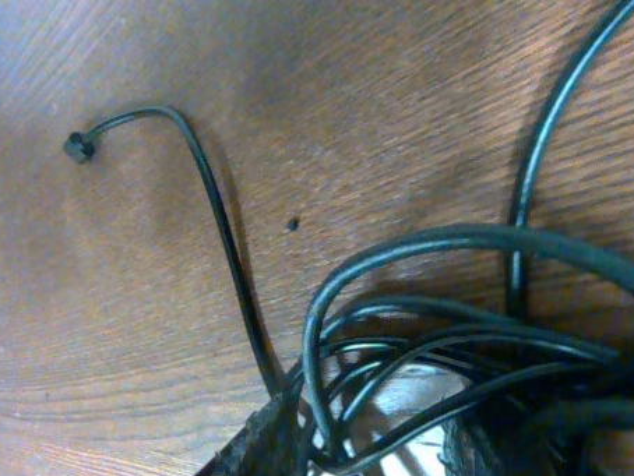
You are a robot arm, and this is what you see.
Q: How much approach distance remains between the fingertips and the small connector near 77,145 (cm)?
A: 13.1 centimetres
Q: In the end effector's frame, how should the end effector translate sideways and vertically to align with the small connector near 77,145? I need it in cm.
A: left by 13.5 centimetres, up by 3.0 centimetres
